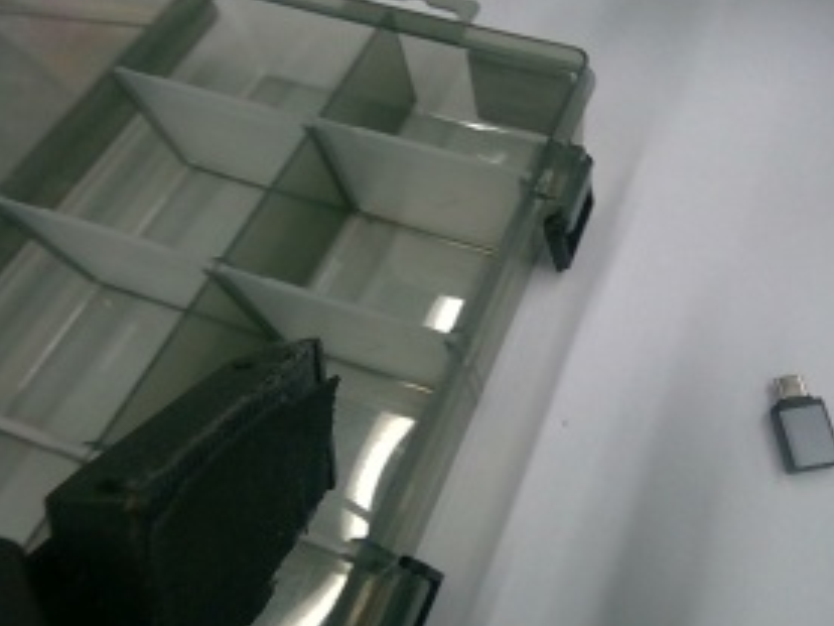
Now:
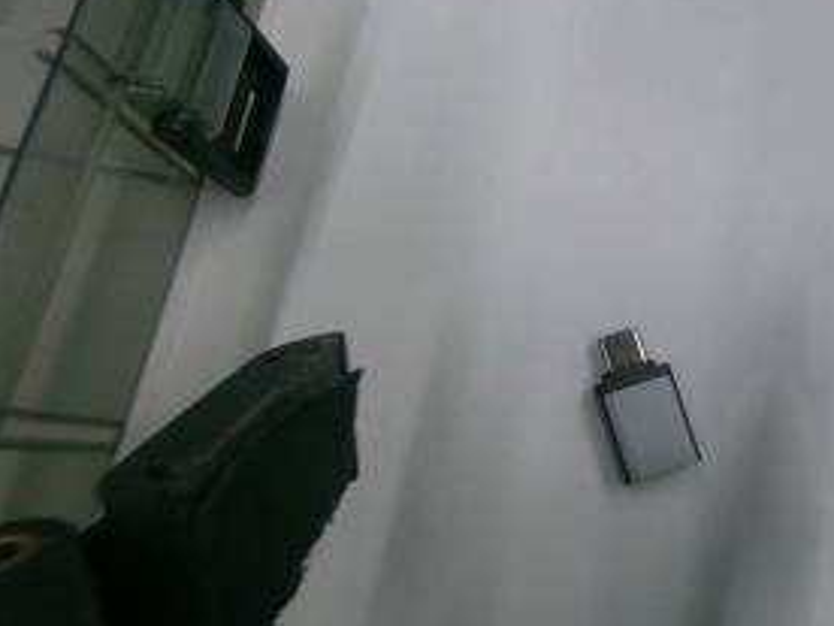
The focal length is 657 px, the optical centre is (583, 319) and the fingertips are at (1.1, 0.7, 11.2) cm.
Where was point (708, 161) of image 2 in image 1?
out of view
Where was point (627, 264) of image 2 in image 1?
[794, 337]
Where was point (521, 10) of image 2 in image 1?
[729, 183]
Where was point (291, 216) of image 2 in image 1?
[582, 289]
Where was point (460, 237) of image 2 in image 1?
[688, 311]
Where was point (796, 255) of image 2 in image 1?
out of view
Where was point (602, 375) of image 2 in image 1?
[777, 401]
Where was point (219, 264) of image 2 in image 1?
[537, 314]
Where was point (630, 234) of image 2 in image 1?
[796, 319]
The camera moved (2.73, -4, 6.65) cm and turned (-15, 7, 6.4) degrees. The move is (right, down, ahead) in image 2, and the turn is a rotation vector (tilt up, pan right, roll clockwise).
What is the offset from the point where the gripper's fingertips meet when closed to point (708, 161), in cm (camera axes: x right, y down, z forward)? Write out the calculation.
In image 1: out of view, so can't triangulate
Estimated depth ~ 13.1 cm
Right of the camera = (x - centre x) * depth / focal length = (708 - 583) * 13.1 / 657 = 2.5 cm
Down from the camera = (y - centre y) * depth / focal length = (161 - 319) * 13.1 / 657 = -3.2 cm
Offset = (right, down, depth) - fingertips = (2.5, -3.2, 13.1) - (1.1, 0.7, 11.2) = (1.4, -3.9, 1.9) cm
Is that point where the fingertips would close? no
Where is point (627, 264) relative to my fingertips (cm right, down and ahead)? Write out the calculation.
In image 1: (794, 337)
Lens distortion: small
With the camera's turn undone = (794, 337) rotated by (15, -7, -6.4) degrees = (704, 145)
Parallax in y = 145 - 264 = -119 px
Pixels from centre = 145 - 319 = -174 px
Depth = (focal length * move down - pixels from centre * move ahead) / parallax = (657 * (-4) - (-174) * 6.65) / (-119) = (-2628 - (-1157.1)) / (-119) = -1470.9 / (-119) = 12.4 cm
Right of the camera = (x - centre x) * depth / focal length = (627 - 583) * 12.4 / 657 = 0.8 cm
Down from the camera = (y - centre y) * depth / focal length = (264 - 319) * 12.4 / 657 = -1.0 cm
Offset = (right, down, depth) - fingertips = (0.8, -1.0, 12.4) - (1.1, 0.7, 11.2) = (-0.3, -1.7, 1.2) cm
Is that point where the fingertips would close? no
